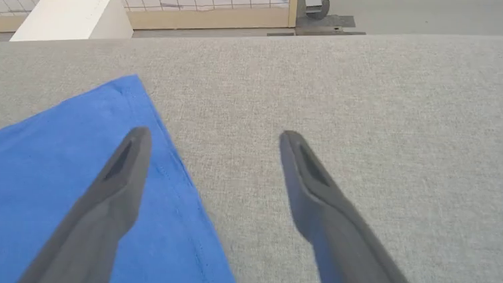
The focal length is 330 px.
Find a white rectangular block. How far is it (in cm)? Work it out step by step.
Position in the image: (73, 14)
Endpoints: (28, 15), (125, 13)
Size in the image = √((125 − 28)² + (15 − 13)²) = 97 px
Real size ≈ 25.6 cm
Distance from the camera = focal length × real size / size in the image = 330 × 25.6 / 97 = 87.1 cm
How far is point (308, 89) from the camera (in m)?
0.297
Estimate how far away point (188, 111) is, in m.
0.299
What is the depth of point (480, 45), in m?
0.314
